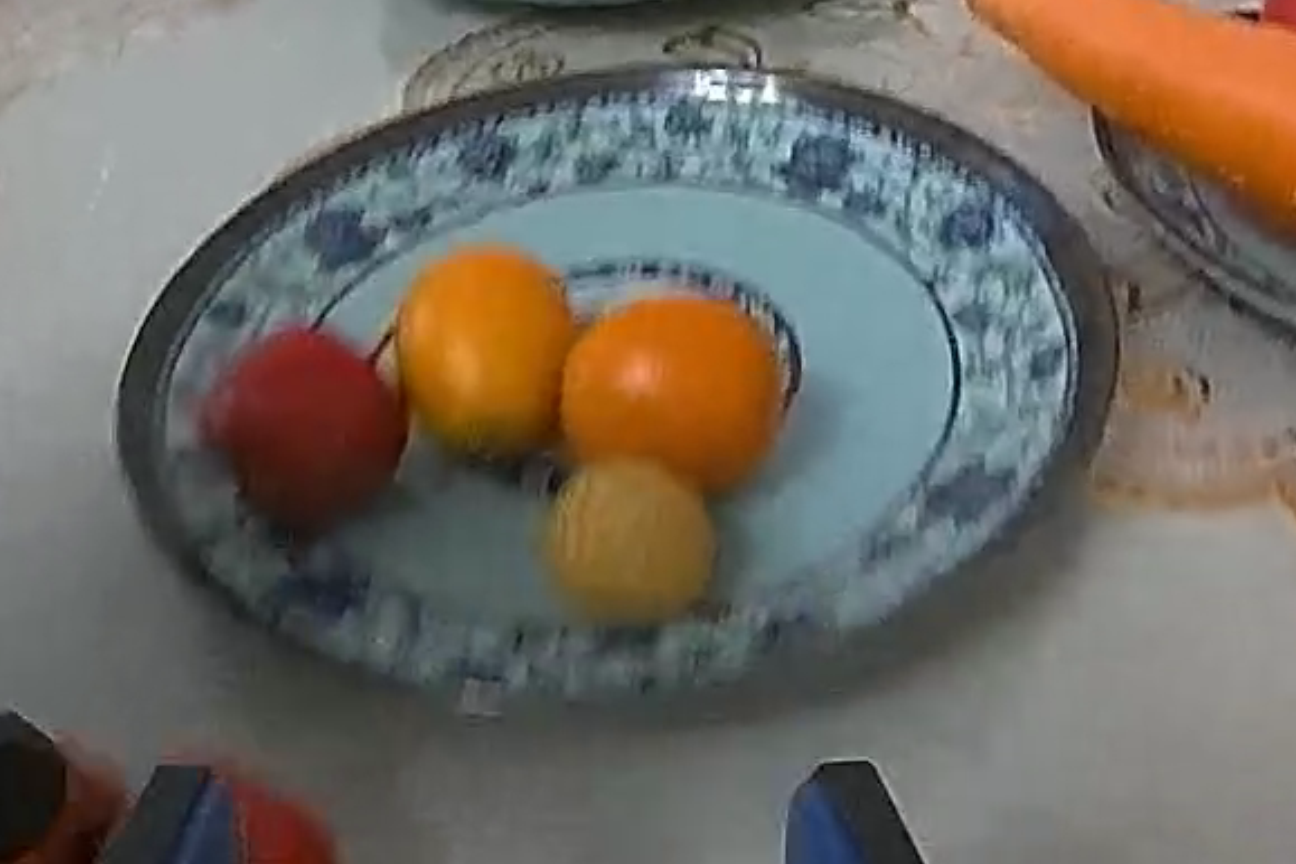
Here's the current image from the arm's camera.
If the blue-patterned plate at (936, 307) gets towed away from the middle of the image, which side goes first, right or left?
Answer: right
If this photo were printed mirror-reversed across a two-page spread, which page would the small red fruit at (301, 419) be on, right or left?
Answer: right
